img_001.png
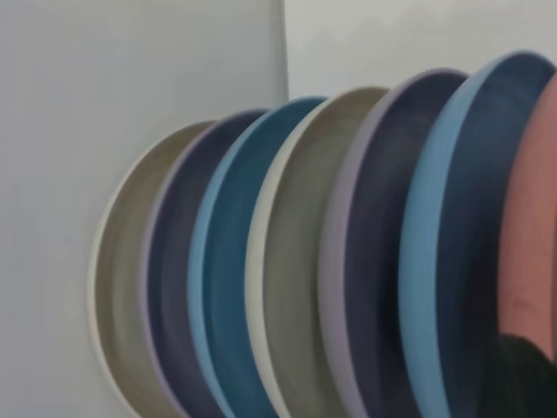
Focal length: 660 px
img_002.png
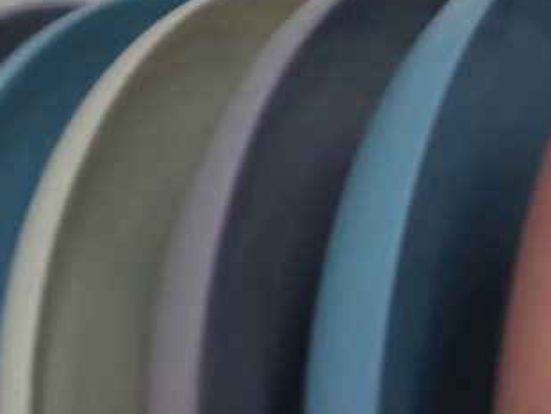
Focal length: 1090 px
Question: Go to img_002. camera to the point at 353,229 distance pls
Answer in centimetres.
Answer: 17.3

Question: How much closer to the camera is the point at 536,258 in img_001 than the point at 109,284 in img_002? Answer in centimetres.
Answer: 4.4

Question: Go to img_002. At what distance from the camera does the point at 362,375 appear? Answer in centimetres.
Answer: 16.2

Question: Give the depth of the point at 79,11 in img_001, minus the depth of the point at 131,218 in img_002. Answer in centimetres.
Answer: 14.7

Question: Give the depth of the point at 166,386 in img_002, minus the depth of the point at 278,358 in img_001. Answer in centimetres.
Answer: -6.8

